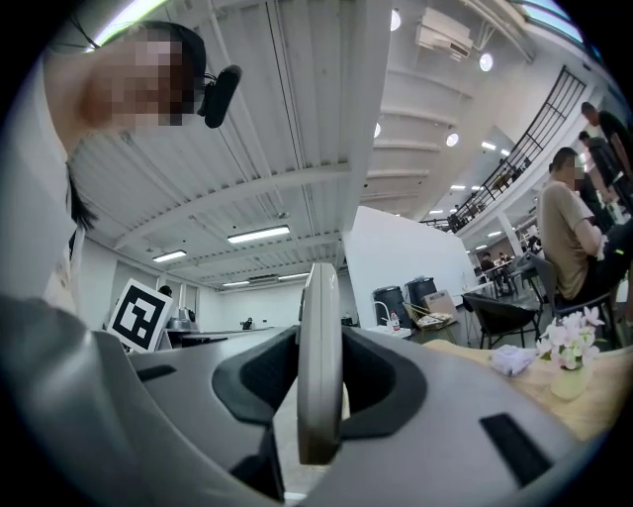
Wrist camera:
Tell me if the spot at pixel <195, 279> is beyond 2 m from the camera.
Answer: Yes
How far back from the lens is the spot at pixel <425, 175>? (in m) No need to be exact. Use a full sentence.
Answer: The spot at pixel <425, 175> is at a depth of 5.8 m.
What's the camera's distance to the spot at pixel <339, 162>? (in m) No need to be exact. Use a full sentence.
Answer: Looking through the camera, the spot at pixel <339, 162> is about 1.8 m away.
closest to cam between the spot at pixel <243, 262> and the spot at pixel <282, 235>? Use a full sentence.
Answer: Looking at the spot at pixel <243, 262> and the spot at pixel <282, 235>, what sits nearer the lens is the spot at pixel <282, 235>.
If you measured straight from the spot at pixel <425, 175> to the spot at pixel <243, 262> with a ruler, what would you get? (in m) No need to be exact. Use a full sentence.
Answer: The straight-line distance between the spot at pixel <425, 175> and the spot at pixel <243, 262> is 8.5 m.
